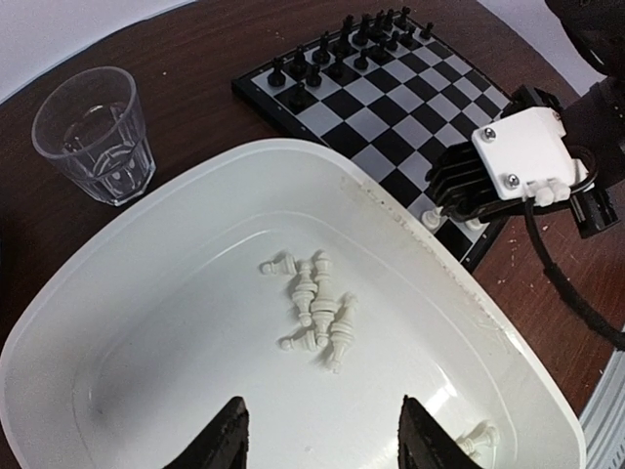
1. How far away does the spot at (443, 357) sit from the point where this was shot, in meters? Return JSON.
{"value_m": 0.233}
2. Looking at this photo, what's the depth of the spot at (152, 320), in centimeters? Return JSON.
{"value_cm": 21.5}
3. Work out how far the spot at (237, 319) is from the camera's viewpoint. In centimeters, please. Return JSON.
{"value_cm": 22.7}
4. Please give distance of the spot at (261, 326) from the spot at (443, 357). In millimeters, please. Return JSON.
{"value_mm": 141}
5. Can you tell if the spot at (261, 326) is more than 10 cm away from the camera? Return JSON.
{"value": true}
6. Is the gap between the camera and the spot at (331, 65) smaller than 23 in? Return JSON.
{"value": true}
